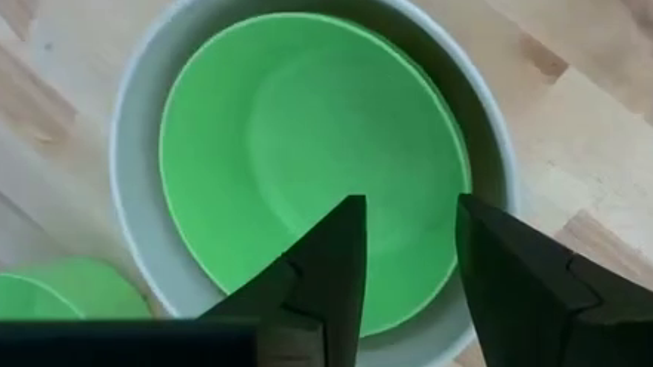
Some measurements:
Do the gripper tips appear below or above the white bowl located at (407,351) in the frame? above
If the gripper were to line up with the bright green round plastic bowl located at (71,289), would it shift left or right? left
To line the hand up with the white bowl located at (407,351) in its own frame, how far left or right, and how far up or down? 0.1cm right, 7.1cm down
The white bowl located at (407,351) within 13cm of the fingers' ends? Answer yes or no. yes
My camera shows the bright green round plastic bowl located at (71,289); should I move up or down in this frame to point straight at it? down
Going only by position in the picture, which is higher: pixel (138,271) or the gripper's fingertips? the gripper's fingertips
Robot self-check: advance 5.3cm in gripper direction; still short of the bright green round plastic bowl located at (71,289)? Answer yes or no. yes
